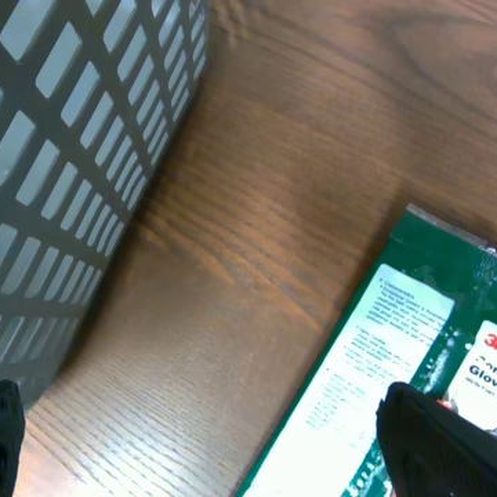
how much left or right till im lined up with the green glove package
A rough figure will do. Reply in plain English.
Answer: The lateral move that lines the hand up with the green glove package is 169 mm right.
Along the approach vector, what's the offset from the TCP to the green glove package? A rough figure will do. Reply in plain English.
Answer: The forward distance from the fingertips along the gripper's pointing direction to the green glove package is 161 mm.
